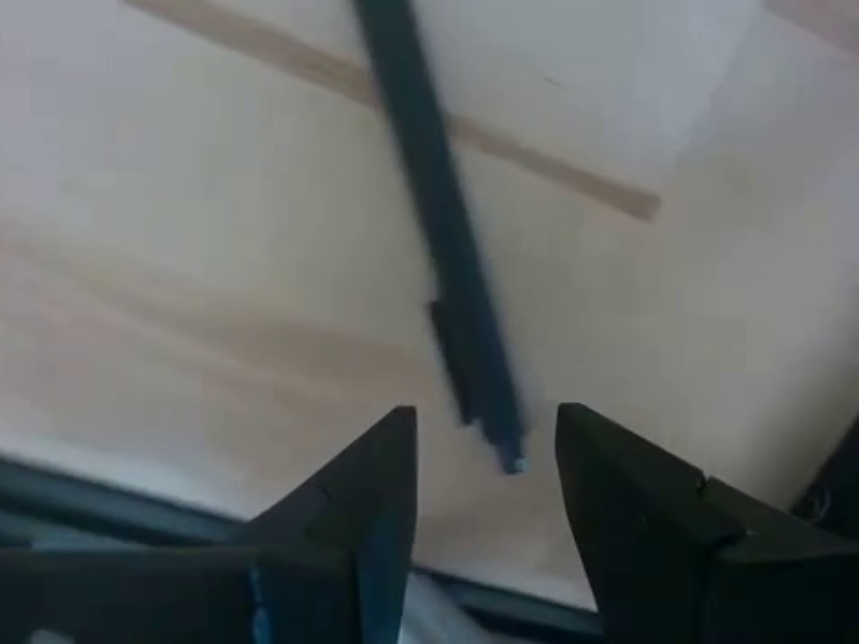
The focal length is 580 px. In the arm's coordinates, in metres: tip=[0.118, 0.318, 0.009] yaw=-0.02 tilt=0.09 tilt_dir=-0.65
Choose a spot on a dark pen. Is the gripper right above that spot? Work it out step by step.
Dark pen: pixel (441, 269)
Spot straight below the gripper: (474, 373)
Error right in the picture ≈ -0.007 m
Error up in the picture ≈ 0.024 m
Picture right, in the arm's axes = (cos(yaw), sin(yaw)) = (cos(-0.02), sin(-0.02)) = (1.000, -0.020)
Picture up, in the arm's axes = (-sin(yaw), cos(yaw)) = (0.020, 1.000)
Move = error right × picture right + error up × picture up = -0.007 × (1.000, -0.020) + 0.024 × (0.020, 1.000) = (-0.007, 0.024) m
Target = tip + move = (0.118, 0.318) + (-0.007, 0.024) = (0.111, 0.342) m
Length of the move = √((-0.007)² + 0.024²) = 0.025 m
Lined up (within 0.02 m)? 0.025 ≥ 0.02, so no
